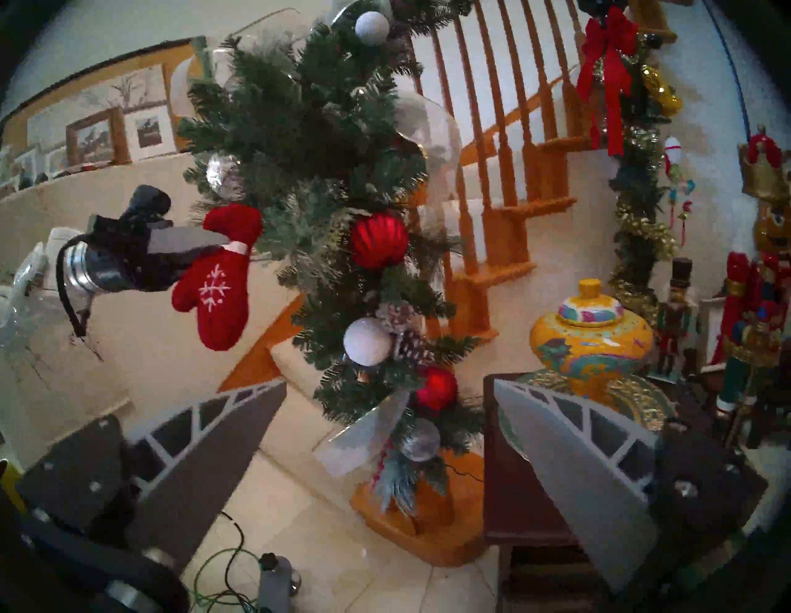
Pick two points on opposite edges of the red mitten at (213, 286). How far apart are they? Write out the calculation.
True size ≈ 12.1 cm
Edge pixels: (204, 344), (226, 205)
Size in the image = √((226 - 204)² + (344 - 205)²) = 141 px
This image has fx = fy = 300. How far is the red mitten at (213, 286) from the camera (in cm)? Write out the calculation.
Depth = focal length × true size / size in the image = 300 × 12.1 / 141 = 25.7 cm
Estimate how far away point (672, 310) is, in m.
0.385
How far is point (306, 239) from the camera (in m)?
0.323
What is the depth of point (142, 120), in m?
1.278
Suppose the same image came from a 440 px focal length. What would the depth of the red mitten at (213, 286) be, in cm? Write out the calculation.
Depth = focal length × true size / size in the image = 440 × 12.1 / 141 = 37.8 cm
